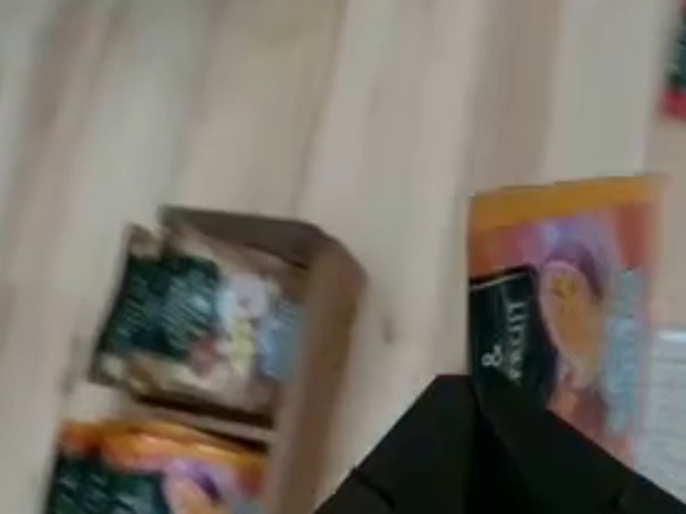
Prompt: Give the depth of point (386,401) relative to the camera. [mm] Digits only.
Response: 348

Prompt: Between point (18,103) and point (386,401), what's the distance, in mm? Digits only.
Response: 271

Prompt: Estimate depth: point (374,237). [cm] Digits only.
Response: 37.4

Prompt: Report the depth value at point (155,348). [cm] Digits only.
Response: 31.4

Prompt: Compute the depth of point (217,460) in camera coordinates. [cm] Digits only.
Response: 31.4

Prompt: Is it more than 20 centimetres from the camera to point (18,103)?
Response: Yes

